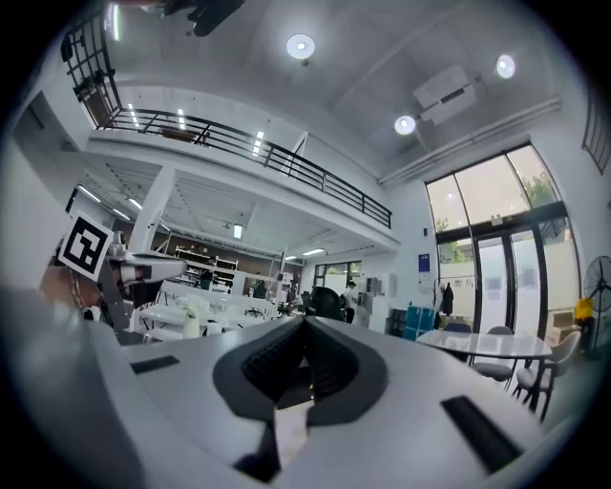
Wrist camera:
Camera distance of the spot at pixel <387, 129>?
A. 3.4 m
B. 1.6 m
Answer: A.
Camera distance of the spot at pixel <380, 185>?
A. 4.6 m
B. 2.4 m
Answer: A.
Camera distance of the spot at pixel <336, 232>?
A. 3.6 m
B. 1.9 m
Answer: A.
Camera distance of the spot at pixel <308, 213>?
A. 4.5 m
B. 1.4 m
C. 0.8 m
D. 2.6 m
Answer: D.
Camera distance of the spot at pixel <236, 192>?
A. 2.1 m
B. 3.9 m
Answer: A.
Camera distance of the spot at pixel <297, 244>?
A. 2.8 m
B. 5.5 m
C. 11.1 m
Answer: B.
What's the camera depth reading for the spot at pixel <430, 325>?
A. 3.9 m
B. 2.1 m
C. 1.1 m
D. 7.1 m
Answer: B.
Between the spot at pixel <380, 185> and the spot at pixel <297, 244>, what's the distance?
A. 3.8 m
B. 6.5 m
C. 11.0 m
Answer: A.
